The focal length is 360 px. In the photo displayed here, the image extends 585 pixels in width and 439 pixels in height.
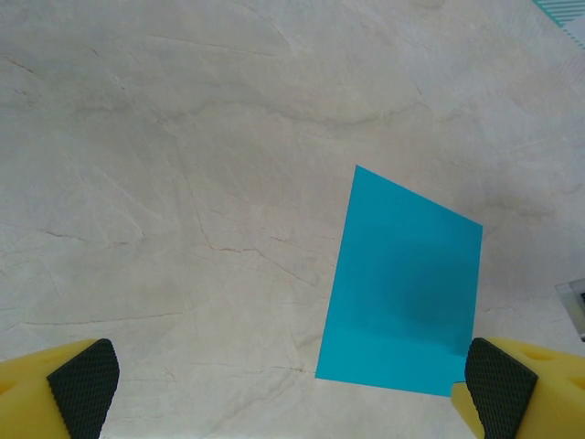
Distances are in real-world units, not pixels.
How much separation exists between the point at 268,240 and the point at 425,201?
185mm

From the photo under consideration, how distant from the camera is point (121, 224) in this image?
23.5cm

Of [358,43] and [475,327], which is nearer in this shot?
[358,43]

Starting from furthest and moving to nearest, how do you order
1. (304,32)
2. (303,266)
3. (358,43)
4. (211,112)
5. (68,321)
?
(358,43) → (304,32) → (303,266) → (211,112) → (68,321)

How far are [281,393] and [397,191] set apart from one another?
0.214 m

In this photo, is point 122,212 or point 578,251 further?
point 578,251

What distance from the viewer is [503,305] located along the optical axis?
41.5cm

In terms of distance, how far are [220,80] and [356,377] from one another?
0.270m

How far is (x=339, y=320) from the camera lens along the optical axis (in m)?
0.306

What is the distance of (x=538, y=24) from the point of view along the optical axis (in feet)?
1.752

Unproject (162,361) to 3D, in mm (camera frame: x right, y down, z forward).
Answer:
(-83, 94, 237)

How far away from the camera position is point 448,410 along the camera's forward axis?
355 millimetres

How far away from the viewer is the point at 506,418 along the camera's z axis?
77 mm

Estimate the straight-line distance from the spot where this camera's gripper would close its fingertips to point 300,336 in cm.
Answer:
20.3

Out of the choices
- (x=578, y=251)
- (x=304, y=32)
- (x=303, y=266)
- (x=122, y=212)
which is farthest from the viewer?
(x=578, y=251)

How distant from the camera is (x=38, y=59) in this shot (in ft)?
0.733

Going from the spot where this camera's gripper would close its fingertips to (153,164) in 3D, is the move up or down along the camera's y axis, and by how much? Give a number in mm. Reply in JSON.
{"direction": "up", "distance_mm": 74}

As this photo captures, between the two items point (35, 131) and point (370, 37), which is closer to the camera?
point (35, 131)

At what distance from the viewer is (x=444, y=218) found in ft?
1.262

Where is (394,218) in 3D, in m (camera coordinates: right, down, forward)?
(0.104, -0.003, 0.350)

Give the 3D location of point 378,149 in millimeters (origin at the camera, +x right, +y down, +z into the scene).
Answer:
(89, -70, 350)

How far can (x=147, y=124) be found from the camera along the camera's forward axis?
0.821 feet

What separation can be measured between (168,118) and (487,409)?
0.248 m

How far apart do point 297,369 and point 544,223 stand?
40.6cm

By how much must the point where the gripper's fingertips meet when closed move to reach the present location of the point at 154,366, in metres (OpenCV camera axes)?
(-0.088, 0.060, 0.142)

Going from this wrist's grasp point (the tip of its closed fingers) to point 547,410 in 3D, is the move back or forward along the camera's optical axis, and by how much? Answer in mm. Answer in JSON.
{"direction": "back", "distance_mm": 27}

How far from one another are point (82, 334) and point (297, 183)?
18.8 cm
